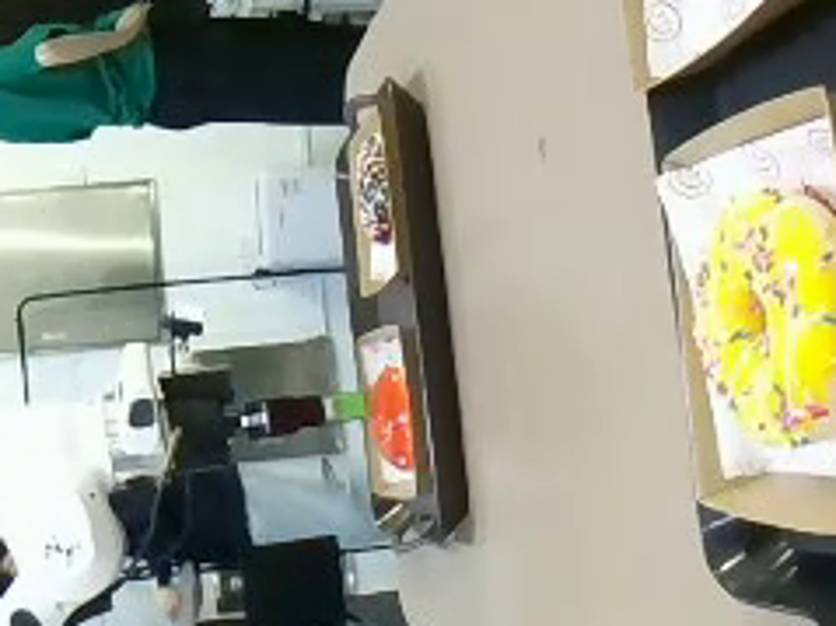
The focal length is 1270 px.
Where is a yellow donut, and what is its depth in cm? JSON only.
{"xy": [774, 306], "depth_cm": 42.9}
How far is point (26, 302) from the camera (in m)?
4.249
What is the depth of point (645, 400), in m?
0.644
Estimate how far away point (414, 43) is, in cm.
100.4
